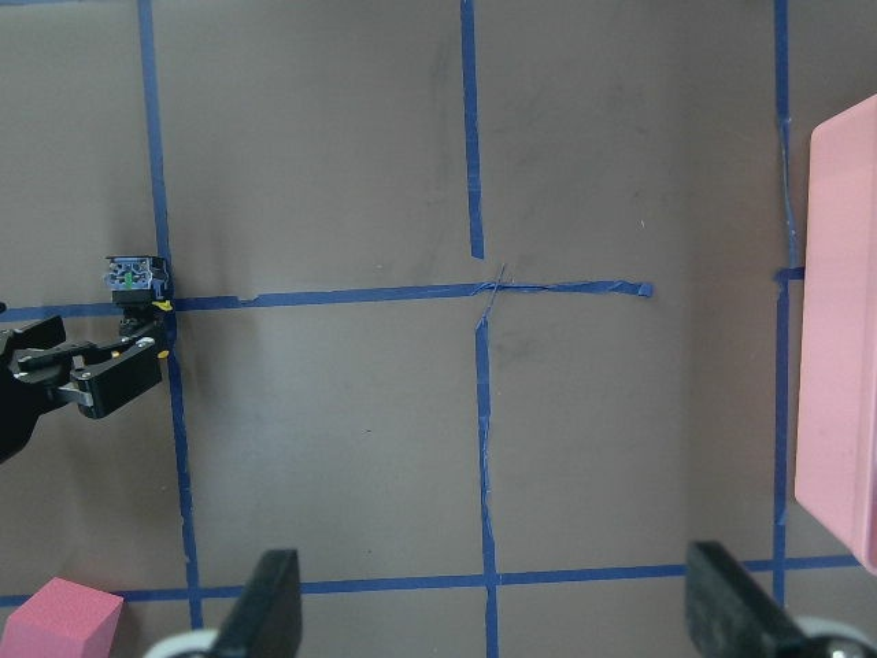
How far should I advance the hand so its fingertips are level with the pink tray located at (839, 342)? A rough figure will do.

29 centimetres

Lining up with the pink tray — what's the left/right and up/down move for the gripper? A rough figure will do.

right: 27 centimetres, then up: 2 centimetres

